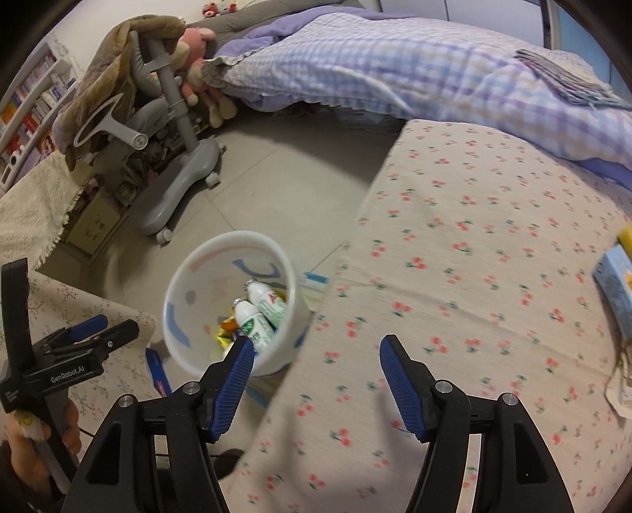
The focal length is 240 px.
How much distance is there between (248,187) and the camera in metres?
0.85

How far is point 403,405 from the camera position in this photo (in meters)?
0.08

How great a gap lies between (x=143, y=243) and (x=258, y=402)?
98.7cm

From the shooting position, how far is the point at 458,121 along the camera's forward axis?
0.32 m

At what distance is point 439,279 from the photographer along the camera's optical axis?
188mm

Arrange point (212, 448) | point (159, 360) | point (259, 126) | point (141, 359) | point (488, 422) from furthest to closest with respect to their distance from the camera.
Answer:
point (259, 126) → point (159, 360) → point (141, 359) → point (212, 448) → point (488, 422)

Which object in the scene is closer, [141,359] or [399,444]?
[399,444]

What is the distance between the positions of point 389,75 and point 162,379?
963 millimetres

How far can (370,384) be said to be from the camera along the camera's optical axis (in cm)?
16.9

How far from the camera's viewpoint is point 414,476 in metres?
0.12

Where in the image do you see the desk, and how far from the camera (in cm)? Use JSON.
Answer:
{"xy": [474, 245], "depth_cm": 19.0}

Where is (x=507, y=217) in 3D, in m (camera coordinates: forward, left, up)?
(0.190, -0.196, 0.063)

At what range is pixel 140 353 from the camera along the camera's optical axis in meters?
0.52

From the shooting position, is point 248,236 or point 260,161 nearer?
point 248,236

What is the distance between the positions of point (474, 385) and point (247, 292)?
0.31m

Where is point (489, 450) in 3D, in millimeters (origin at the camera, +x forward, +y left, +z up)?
(49, -56, -56)

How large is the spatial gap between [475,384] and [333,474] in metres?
0.13

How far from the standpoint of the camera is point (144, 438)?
53 mm
